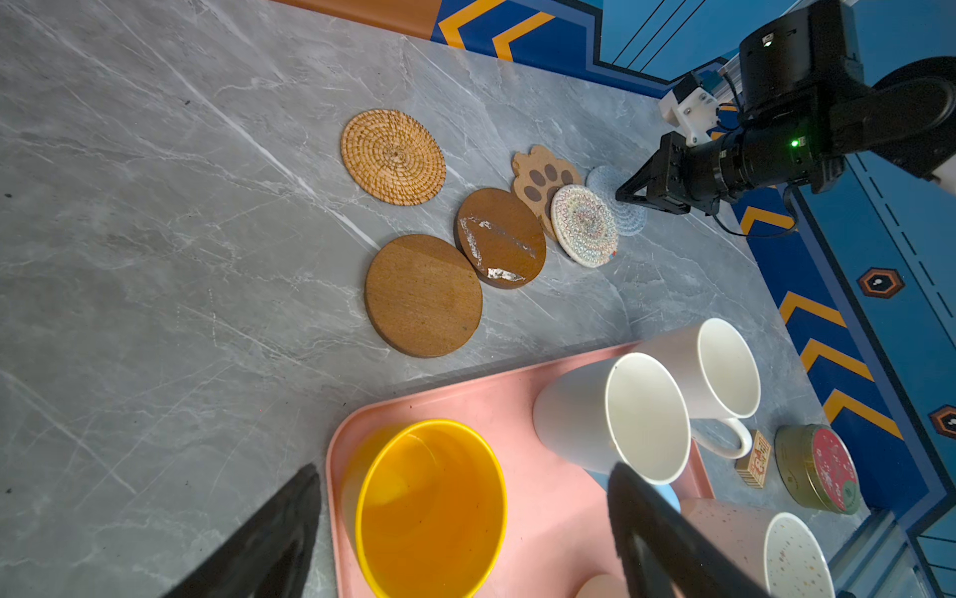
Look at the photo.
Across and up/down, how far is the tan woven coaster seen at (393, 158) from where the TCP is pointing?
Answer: 69mm to the left; 49mm up
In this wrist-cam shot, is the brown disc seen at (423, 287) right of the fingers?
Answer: no
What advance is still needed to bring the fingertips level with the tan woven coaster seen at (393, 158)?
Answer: 303mm
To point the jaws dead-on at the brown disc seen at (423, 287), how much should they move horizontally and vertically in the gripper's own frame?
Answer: 35mm to the left; 45mm down
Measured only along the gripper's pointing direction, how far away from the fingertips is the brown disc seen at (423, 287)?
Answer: 213mm
